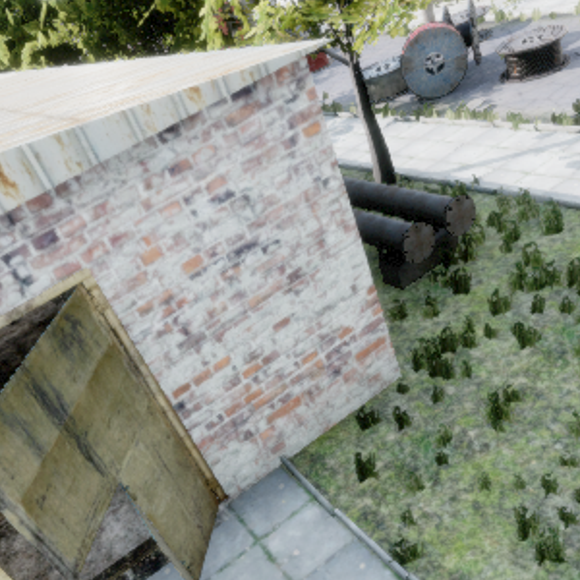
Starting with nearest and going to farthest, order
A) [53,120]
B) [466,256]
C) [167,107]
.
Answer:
[167,107] < [53,120] < [466,256]

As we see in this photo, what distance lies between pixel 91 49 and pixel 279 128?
17.7m

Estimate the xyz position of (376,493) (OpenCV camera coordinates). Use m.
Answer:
(1.18, 2.80, 8.06)

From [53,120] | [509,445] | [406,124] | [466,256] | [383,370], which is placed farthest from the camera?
[406,124]

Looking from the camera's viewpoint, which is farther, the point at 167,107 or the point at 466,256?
the point at 466,256

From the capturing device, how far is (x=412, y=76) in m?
21.5

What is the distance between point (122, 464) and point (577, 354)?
6.57m

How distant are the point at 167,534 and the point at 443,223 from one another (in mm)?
7569

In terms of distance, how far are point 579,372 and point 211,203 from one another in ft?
18.5

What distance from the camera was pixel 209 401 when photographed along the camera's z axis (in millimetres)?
8277

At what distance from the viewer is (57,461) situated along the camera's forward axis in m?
5.82

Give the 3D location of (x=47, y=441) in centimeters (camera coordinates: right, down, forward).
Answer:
(-231, 148, 577)

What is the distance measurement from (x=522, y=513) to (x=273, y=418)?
12.0ft

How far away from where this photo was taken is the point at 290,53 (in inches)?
294

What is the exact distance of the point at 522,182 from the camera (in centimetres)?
1446

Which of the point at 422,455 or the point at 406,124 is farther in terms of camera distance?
the point at 406,124

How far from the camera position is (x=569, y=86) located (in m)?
18.5

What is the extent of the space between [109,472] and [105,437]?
0.38m

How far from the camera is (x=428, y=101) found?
71.2 ft

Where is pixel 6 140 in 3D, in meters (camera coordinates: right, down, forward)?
(-2.96, -1.49, 6.90)

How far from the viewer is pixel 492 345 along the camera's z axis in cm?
995

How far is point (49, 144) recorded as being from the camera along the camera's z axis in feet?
20.9

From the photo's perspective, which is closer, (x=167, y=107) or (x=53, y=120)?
(x=167, y=107)
